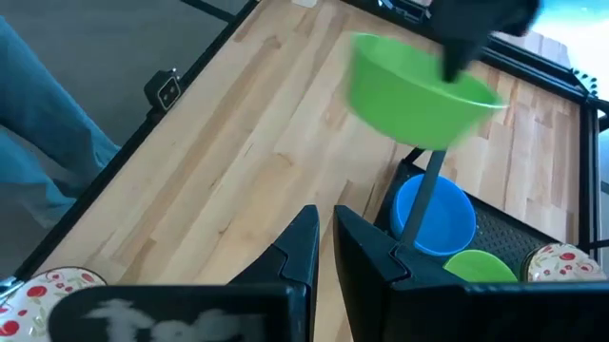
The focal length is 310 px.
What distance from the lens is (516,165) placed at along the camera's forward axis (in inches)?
22.66

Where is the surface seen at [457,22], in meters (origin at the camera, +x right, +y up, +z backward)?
(0.123, 0.118, -0.247)

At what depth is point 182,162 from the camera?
0.48 metres

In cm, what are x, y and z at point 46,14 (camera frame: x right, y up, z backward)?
(-133.5, 80.7, -159.5)

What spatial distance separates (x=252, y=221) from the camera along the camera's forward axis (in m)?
0.46

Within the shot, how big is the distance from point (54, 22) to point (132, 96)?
2.099 feet

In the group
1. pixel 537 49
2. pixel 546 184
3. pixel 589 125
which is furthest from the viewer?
pixel 537 49

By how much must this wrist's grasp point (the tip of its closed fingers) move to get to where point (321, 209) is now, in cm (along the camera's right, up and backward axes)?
(1.7, -4.3, -37.4)

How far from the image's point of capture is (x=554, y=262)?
0.46m

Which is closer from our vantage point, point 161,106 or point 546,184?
point 161,106

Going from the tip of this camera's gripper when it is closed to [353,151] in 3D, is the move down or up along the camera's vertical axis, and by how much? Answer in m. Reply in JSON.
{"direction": "up", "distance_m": 0.050}

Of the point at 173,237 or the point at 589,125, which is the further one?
the point at 589,125

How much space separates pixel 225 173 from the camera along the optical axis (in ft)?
1.59

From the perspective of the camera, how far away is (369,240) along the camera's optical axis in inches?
3.08

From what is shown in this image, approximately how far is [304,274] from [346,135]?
0.50 m

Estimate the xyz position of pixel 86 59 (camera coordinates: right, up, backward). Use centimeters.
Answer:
(-107.0, 54.6, -151.3)

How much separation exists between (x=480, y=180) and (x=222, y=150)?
0.45m

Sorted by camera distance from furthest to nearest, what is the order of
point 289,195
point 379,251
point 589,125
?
point 589,125, point 289,195, point 379,251

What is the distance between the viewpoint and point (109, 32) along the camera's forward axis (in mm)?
1604

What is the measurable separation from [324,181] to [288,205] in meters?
0.07

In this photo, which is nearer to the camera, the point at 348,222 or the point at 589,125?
the point at 348,222

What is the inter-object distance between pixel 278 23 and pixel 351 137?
0.975 ft

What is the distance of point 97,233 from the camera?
1.371 ft

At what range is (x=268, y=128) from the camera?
1.741ft

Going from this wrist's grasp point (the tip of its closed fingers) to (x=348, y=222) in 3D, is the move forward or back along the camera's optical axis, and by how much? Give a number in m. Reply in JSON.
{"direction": "back", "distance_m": 0.018}

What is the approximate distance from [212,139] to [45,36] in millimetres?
1658

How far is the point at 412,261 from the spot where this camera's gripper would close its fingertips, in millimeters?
44
